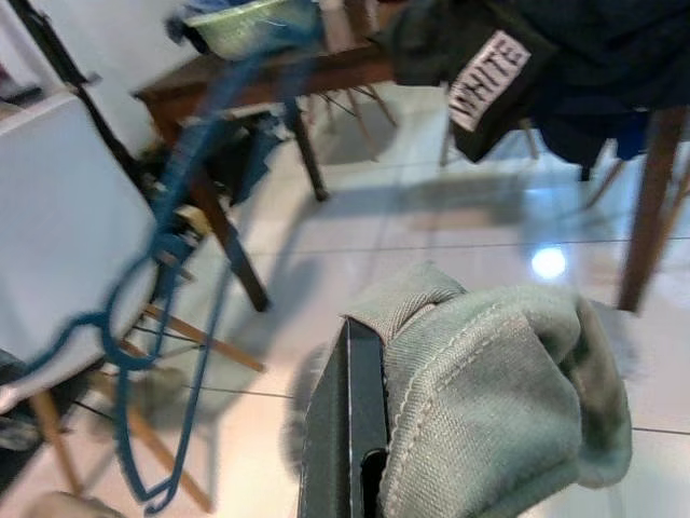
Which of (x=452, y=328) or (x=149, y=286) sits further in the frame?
(x=149, y=286)

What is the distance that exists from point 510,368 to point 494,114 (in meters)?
0.66

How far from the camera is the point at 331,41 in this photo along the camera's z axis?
836mm

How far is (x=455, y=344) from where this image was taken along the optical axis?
7.5 cm

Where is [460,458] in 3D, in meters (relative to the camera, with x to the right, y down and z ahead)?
(0.018, 0.031, 0.067)

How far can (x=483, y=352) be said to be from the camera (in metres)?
0.07

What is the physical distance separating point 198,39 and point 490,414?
3.434 ft

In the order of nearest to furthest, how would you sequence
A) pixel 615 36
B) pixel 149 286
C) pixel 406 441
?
1. pixel 406 441
2. pixel 615 36
3. pixel 149 286

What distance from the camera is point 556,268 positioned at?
117.3 cm

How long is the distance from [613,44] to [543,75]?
0.297 ft

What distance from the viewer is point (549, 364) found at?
8.4 centimetres

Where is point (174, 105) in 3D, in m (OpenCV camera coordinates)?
(-0.363, -0.317, 0.924)

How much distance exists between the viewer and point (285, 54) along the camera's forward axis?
33.95 inches

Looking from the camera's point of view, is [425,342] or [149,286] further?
[149,286]

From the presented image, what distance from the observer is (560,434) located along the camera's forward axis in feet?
0.26

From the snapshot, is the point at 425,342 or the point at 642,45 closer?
the point at 425,342

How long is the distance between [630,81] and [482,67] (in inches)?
8.39

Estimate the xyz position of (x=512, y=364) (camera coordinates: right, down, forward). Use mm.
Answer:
(30, 20, 78)

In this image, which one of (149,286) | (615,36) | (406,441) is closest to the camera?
(406,441)

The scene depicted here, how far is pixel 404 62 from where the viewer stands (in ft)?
2.29

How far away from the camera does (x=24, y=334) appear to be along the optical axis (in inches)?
23.88

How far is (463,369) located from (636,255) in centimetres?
103.3

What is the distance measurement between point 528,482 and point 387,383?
0.03m
